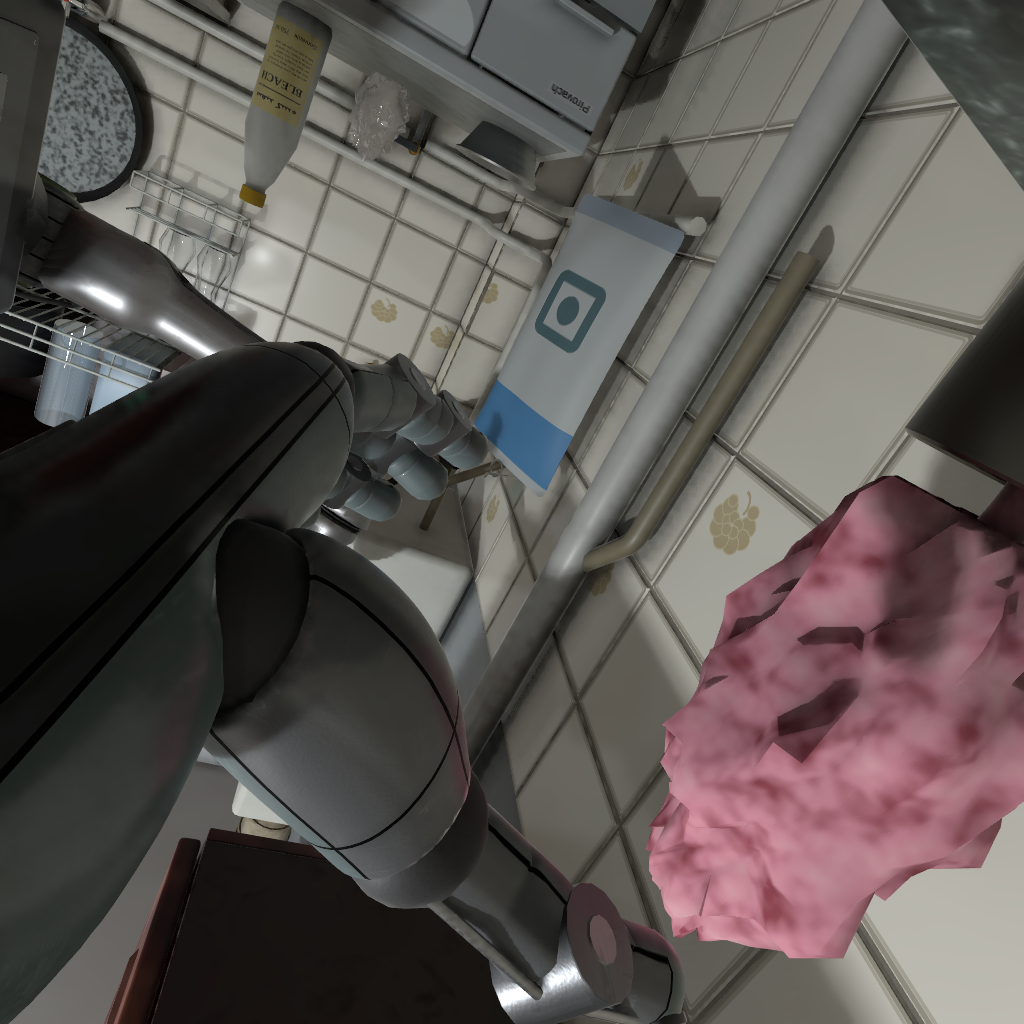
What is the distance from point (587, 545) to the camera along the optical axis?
0.72 meters

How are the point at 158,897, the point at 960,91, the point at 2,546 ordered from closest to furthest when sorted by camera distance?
the point at 2,546 → the point at 960,91 → the point at 158,897

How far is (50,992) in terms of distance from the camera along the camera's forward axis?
144.5 centimetres

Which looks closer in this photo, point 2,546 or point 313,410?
point 2,546

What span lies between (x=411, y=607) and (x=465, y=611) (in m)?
1.08

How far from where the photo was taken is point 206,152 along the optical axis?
1.37 m

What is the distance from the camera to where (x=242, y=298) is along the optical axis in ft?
4.95

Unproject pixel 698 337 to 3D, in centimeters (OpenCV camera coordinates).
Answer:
(18.2, -17.0, 64.0)

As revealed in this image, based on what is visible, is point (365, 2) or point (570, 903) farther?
point (365, 2)

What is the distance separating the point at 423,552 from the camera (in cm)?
113.2

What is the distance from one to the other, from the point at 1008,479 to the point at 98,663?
202mm

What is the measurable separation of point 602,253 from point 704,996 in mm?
774

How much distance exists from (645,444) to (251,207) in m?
1.19

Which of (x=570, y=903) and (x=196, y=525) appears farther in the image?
(x=570, y=903)

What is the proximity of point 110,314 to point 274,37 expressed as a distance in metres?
0.57

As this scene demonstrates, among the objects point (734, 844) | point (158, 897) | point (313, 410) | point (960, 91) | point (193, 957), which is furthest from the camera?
point (158, 897)

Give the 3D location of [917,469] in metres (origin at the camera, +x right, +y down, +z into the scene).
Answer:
(0.257, -0.027, 0.415)

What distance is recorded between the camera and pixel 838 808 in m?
0.19

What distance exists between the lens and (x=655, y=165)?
1.04 metres

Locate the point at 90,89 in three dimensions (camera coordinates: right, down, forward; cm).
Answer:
(-82.6, -82.8, 128.4)

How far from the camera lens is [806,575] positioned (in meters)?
0.21

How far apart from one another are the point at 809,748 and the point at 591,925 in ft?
0.31

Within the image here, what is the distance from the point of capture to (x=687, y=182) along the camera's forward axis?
2.967 feet
